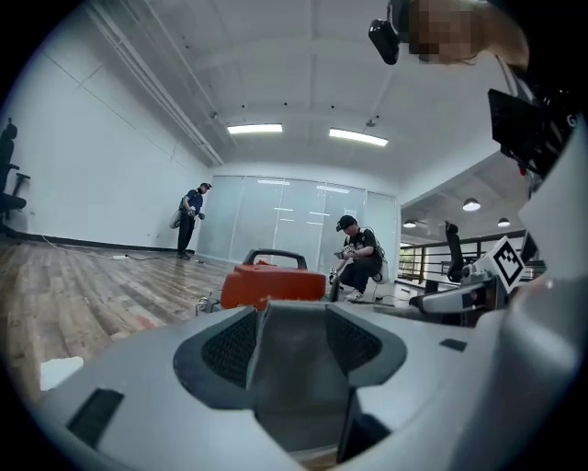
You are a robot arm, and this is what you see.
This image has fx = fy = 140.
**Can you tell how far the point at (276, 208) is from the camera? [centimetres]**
335.0 centimetres or so.

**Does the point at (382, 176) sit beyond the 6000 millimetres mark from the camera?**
no

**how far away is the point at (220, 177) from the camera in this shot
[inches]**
140.6 inches.

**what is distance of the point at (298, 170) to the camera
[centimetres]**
344.7 centimetres from the camera.

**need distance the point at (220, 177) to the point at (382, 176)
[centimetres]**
Roughly 459.4 centimetres.

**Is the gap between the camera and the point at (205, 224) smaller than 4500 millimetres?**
yes

